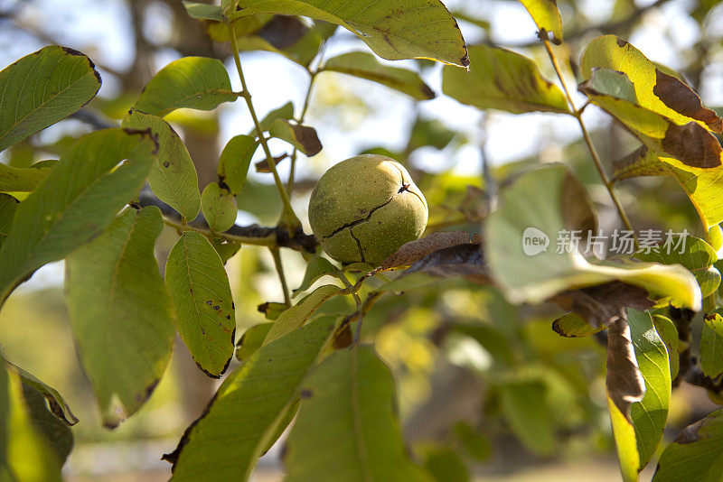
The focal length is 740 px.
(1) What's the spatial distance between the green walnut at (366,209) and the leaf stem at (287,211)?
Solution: 1.6 in.
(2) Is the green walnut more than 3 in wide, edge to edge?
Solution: No.
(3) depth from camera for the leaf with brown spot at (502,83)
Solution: 12.9 in.
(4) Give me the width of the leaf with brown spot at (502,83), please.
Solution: 1.0 in.
